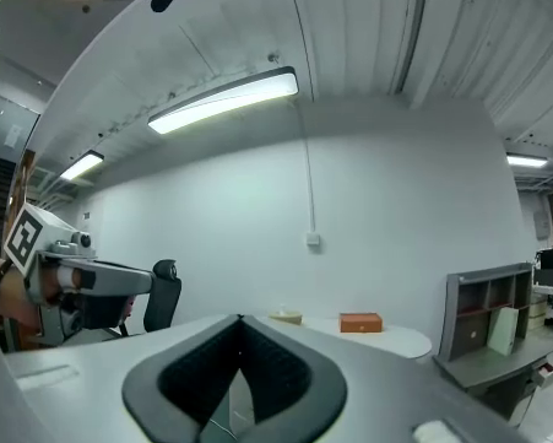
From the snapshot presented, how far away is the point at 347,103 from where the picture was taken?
1.521 m

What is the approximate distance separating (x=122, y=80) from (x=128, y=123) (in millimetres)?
635

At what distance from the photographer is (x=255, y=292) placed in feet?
4.651

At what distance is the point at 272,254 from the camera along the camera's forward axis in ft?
4.730

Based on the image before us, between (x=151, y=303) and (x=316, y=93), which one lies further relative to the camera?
(x=316, y=93)

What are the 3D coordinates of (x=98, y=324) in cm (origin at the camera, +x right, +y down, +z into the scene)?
(-21.9, 13.4, 14.8)

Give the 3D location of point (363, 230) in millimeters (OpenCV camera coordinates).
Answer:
(636, 60, 1326)

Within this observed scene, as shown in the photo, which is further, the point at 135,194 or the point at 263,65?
the point at 135,194

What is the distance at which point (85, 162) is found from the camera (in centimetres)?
149.1

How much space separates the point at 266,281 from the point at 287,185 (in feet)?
2.579

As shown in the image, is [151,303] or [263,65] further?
[151,303]

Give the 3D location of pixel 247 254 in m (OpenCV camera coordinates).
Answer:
(-0.237, 0.273, 1.488)

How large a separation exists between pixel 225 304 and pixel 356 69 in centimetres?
223.7

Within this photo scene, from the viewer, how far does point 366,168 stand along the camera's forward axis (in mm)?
1397

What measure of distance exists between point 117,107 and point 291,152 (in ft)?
5.860

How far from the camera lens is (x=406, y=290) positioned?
1184 mm

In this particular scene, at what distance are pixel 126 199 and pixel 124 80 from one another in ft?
5.220

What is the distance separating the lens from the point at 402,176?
1323mm

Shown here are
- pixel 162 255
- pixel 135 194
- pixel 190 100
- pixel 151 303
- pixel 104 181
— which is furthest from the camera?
pixel 104 181

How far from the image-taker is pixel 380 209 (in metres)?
1.324

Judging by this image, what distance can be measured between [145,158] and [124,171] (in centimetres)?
51.2

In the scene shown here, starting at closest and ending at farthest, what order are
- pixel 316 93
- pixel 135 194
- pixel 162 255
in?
pixel 316 93 < pixel 162 255 < pixel 135 194

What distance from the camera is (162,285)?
134.1cm
